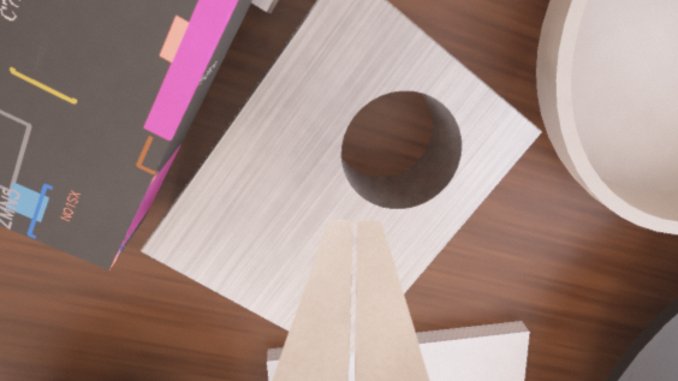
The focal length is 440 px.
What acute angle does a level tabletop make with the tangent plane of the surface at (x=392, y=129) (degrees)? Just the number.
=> 0
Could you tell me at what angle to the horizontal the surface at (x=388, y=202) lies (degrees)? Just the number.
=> 89
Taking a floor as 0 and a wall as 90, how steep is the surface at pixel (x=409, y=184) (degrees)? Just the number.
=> 90
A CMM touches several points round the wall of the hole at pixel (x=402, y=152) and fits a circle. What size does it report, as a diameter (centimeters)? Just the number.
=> 3.6
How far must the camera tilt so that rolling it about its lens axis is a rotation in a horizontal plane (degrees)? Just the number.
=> 22
